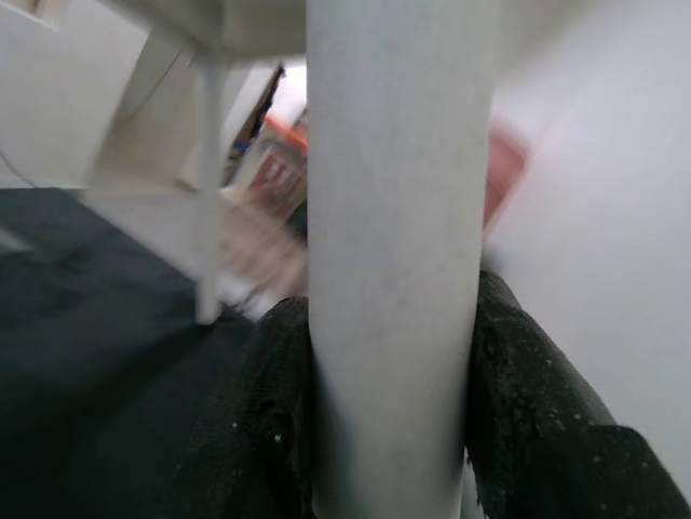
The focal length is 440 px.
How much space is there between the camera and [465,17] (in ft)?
0.198

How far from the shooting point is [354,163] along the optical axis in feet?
0.207

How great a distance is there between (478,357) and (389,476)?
2.4 cm

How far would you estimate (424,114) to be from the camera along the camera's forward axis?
0.061 m

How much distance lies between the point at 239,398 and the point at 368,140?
1.63 inches

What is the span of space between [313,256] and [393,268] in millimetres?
15

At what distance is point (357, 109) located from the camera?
62 millimetres

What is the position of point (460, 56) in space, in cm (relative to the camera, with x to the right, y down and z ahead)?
(1.6, -2.8, 6.1)

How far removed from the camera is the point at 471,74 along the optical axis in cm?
6.3

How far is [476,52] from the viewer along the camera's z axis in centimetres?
6.2

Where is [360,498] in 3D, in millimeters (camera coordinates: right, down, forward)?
(2, 41, 73)

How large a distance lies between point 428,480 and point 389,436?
0.011 meters

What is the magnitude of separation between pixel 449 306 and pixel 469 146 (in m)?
0.024

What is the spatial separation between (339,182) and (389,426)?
0.039 m

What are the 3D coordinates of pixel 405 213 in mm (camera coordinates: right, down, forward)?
(9, -6, 63)

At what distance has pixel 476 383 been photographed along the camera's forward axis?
2.77 inches

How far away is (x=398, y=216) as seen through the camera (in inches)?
2.47

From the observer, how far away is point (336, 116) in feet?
0.210
